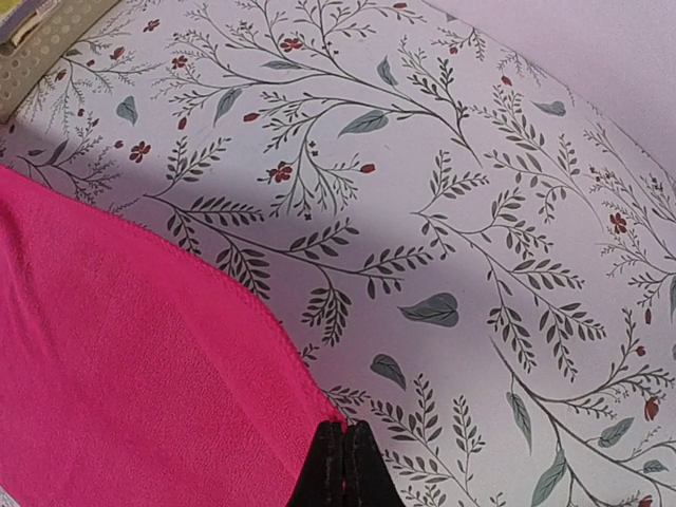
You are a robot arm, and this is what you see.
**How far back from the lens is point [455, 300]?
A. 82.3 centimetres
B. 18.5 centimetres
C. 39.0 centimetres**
B.

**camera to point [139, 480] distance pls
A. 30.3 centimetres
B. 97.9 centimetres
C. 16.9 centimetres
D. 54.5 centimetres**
C.

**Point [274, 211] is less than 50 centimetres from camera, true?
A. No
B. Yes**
B.

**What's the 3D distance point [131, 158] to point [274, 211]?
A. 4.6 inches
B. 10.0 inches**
A.

